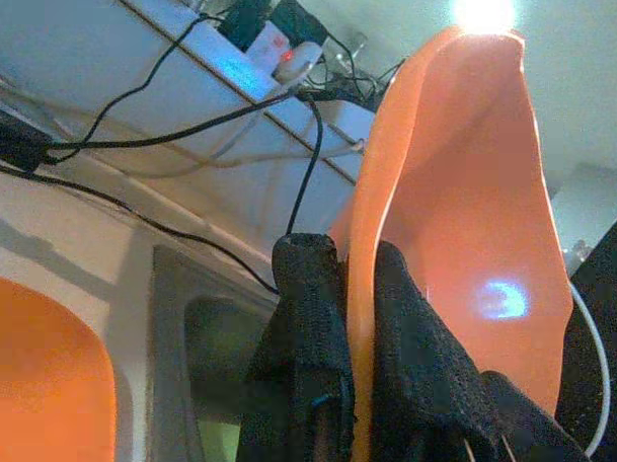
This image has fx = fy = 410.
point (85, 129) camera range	0.46 m
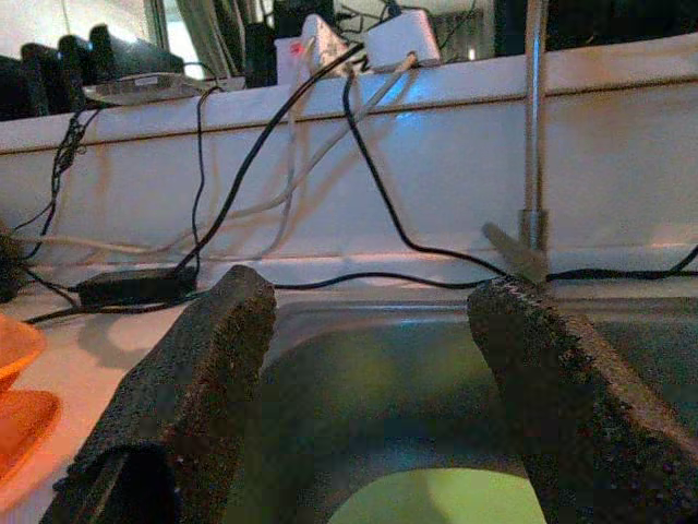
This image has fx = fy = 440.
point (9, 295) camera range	0.60 m
